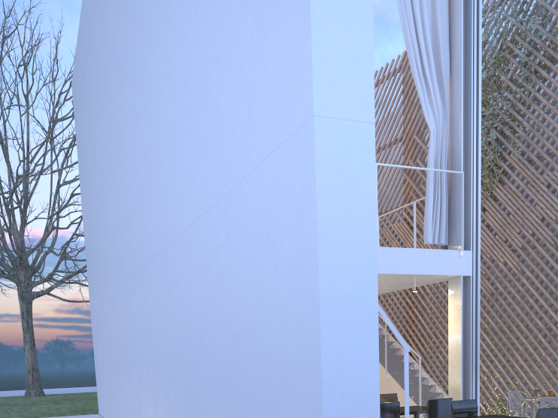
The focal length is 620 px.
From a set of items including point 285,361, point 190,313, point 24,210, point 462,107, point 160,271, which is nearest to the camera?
point 285,361

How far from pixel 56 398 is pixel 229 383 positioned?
11.3 metres

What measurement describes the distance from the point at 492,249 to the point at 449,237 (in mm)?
2218

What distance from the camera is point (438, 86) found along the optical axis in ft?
15.2

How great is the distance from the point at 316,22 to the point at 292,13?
5.9 inches

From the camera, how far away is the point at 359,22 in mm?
2004

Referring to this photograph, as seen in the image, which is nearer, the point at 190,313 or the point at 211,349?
the point at 211,349

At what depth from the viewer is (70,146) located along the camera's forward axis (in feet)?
49.6

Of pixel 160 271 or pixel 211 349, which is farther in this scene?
pixel 160 271

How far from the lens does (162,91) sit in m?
3.82

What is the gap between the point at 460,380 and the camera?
4.11 metres

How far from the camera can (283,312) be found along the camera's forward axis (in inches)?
80.2

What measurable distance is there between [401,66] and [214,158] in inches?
232

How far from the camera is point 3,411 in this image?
961 centimetres

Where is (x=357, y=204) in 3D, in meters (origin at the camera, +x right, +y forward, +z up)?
(0.23, 1.89, 0.01)

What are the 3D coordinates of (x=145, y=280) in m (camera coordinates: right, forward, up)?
(-0.94, 4.51, -0.49)

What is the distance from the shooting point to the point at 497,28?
22.7 feet

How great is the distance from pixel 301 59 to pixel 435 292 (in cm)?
551

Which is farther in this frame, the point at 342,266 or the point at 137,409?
the point at 137,409

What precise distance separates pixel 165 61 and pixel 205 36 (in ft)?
2.65

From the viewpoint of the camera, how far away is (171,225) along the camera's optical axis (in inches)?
145

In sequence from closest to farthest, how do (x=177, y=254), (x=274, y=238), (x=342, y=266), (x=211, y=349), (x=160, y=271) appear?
(x=342, y=266)
(x=274, y=238)
(x=211, y=349)
(x=177, y=254)
(x=160, y=271)

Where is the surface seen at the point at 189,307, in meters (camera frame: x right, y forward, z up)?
(-0.47, 3.28, -0.49)
